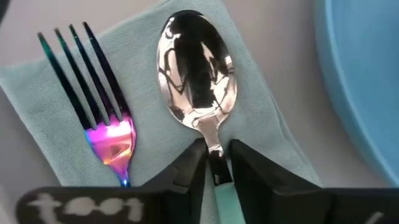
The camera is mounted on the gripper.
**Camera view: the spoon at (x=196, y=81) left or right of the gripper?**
Left.

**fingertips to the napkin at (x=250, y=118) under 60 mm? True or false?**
True.

